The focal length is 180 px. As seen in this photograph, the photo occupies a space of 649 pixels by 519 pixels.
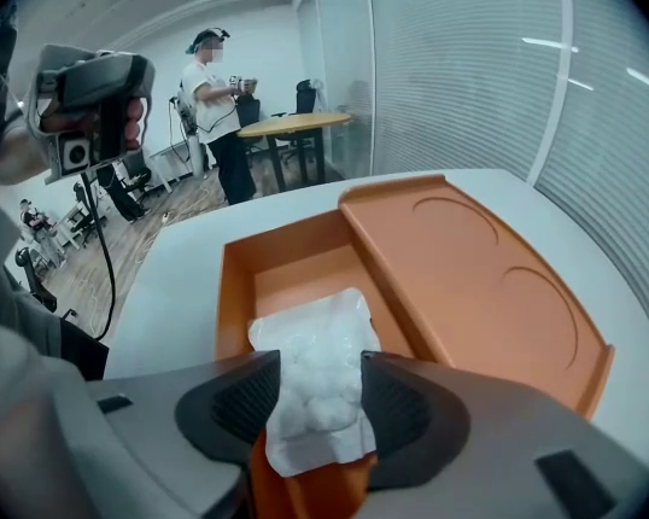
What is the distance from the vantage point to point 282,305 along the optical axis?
0.567 feet

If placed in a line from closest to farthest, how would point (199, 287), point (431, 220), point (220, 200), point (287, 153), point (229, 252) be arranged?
point (431, 220) → point (229, 252) → point (199, 287) → point (220, 200) → point (287, 153)

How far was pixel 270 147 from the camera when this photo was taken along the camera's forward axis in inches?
55.95

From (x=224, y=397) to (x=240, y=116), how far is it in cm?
339.0

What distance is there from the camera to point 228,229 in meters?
0.28

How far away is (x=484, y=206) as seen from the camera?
143mm

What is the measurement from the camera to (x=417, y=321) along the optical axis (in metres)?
0.09

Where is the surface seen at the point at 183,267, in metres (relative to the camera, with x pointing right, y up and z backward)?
(-0.203, -0.010, -0.223)

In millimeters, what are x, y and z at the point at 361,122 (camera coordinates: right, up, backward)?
(303, 1113, -1273)

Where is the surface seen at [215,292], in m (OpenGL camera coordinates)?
(-0.127, -0.038, -0.191)

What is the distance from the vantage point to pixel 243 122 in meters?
2.30

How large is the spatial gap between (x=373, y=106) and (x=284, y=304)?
1.43m

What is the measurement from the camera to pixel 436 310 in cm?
9.1

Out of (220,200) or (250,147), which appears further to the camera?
(250,147)

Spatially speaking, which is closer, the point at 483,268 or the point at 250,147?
the point at 483,268

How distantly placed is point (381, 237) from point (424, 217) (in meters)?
0.05

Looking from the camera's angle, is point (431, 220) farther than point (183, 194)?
No

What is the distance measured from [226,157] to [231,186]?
0.27m

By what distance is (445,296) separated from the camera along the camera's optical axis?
9.6 cm

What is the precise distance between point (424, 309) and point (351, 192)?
0.403 ft

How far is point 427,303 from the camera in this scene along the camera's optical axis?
9.4 cm

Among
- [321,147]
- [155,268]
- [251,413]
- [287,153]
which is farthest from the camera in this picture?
[287,153]

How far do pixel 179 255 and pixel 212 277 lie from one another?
3.98 inches
